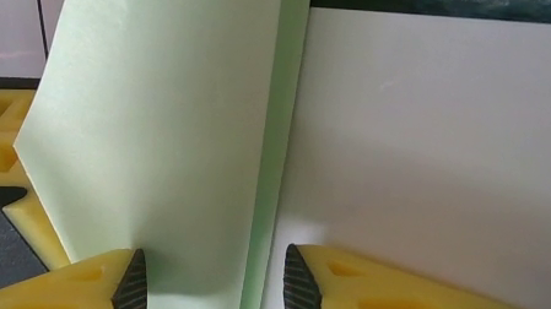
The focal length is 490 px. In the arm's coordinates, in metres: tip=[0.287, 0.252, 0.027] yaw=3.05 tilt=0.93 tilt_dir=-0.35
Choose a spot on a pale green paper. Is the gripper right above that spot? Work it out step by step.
Pale green paper: pixel (141, 136)
Where the gripper would land: (279, 241)
Gap right in the image ≈ -0.021 m
Gap up in the image ≈ 0.023 m
Image right, in the arm's axes = (cos(yaw), sin(yaw)) = (cos(3.05), sin(3.05)) = (-0.996, 0.091)
Image up, in the arm's axes = (-sin(yaw), cos(yaw)) = (-0.091, -0.996)
Move = gap right × image right + gap up × image up = -0.021 × (-0.996, 0.091) + 0.023 × (-0.091, -0.996) = (0.019, -0.025) m
New position = tip + move = (0.287, 0.252) + (0.019, -0.025) = (0.306, 0.227) m
Length of the move = √(0.019² + (-0.025)²) = 0.031 m
Lined up (within 0.02 m)? 0.031 ≥ 0.02, so no
